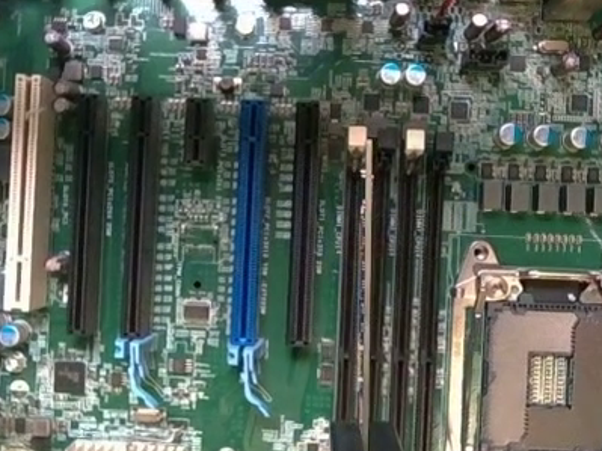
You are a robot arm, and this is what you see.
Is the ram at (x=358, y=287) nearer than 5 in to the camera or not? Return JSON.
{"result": false}
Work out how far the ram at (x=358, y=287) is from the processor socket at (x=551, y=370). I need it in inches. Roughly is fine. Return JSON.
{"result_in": 3}
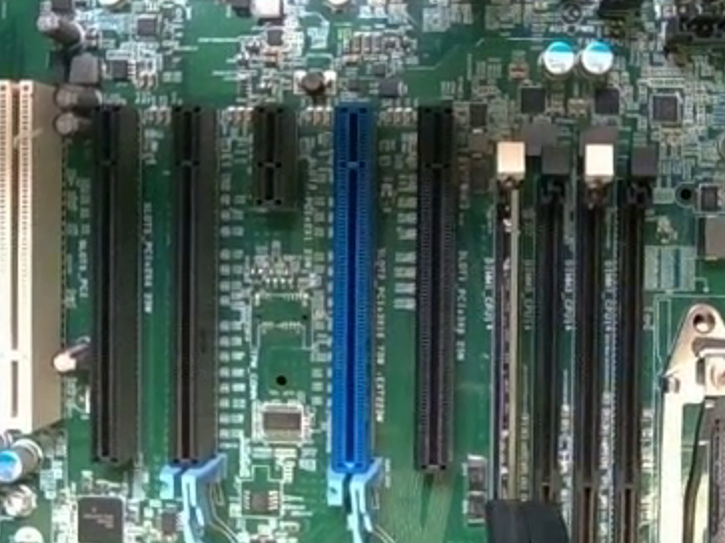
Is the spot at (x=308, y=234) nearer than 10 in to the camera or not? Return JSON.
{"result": true}
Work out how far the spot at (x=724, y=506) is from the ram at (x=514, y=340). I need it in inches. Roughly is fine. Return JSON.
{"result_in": 3}
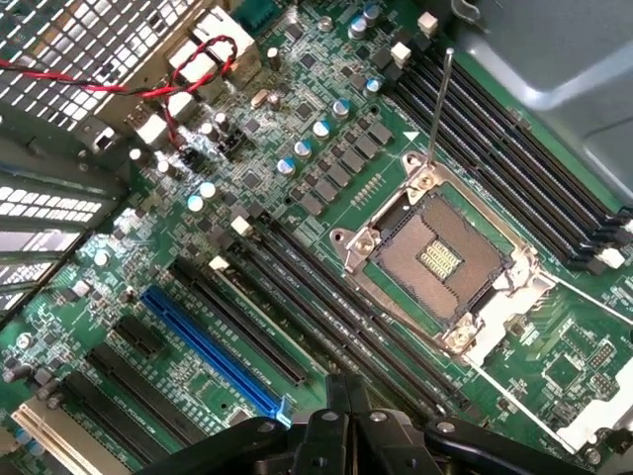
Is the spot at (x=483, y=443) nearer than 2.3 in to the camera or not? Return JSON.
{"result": false}
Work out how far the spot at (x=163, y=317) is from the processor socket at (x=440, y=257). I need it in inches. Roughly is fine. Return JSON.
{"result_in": 6}
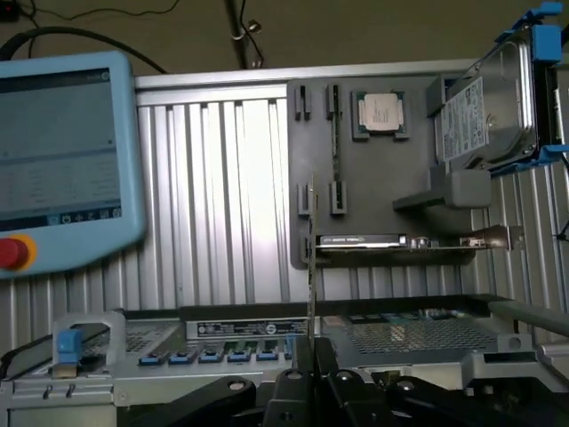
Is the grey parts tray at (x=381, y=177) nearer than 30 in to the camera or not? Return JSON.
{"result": true}
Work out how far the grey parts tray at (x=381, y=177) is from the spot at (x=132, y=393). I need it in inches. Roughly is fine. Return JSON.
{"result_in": 12}
